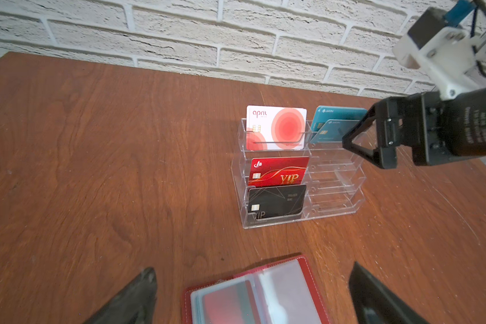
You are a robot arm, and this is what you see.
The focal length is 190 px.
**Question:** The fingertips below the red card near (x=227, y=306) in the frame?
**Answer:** No

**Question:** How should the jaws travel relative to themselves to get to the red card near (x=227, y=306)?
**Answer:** Left: 0.025 m, down: 0.122 m, forward: 0.055 m

